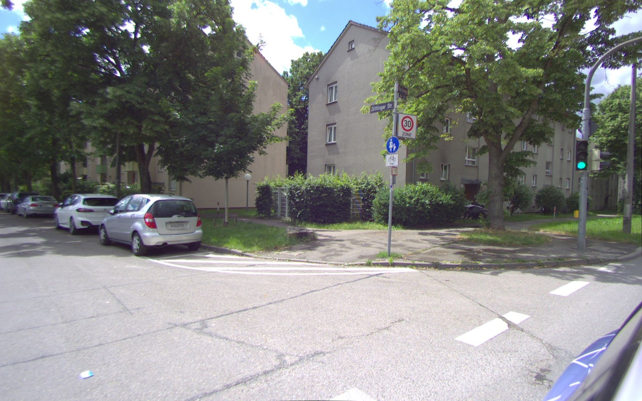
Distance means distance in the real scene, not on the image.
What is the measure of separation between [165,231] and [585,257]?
10619 mm

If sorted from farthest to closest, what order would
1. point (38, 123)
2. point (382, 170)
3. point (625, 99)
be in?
point (625, 99) > point (38, 123) > point (382, 170)

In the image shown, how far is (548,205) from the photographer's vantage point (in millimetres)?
26028

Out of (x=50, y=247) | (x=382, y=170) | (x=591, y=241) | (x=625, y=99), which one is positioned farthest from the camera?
(x=625, y=99)

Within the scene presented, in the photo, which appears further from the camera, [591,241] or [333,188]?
[333,188]

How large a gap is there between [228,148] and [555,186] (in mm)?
25346

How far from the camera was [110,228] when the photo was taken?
10.0 m

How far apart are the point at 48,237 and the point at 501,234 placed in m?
15.7

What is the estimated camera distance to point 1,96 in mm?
19002

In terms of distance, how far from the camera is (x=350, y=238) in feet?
36.7

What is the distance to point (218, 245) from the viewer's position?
972cm

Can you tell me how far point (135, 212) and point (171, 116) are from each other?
15.1 ft

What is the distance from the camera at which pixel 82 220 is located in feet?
41.1

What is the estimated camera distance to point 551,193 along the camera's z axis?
83.3ft

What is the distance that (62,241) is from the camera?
10.7 meters

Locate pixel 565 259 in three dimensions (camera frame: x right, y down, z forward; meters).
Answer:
(5.92, 1.44, 7.89)

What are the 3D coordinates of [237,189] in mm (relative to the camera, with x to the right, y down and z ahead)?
(-6919, -585, 28948)

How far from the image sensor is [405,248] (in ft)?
30.6

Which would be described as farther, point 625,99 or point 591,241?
point 625,99

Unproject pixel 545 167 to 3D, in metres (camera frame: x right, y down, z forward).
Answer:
(20.15, -2.45, 29.20)

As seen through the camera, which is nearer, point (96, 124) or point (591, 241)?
point (591, 241)

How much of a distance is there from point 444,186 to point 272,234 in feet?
32.8

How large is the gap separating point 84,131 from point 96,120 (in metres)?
5.00
